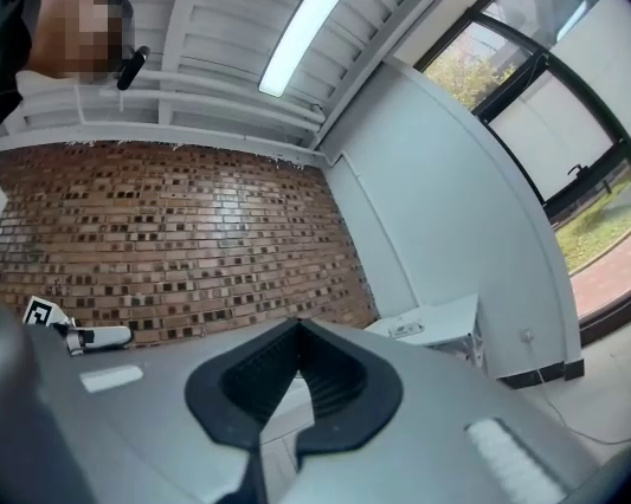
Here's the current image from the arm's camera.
Depth reading at the white table at pixel 439,320? In centimetres, please.
Answer:
82.7
Quick one: depth of the brick wall at pixel 154,236? In centimetres, please.
Answer:
80.2
Give me the range from the camera to the spot at pixel 289,256. In centimetres, please.
Answer:
128.0
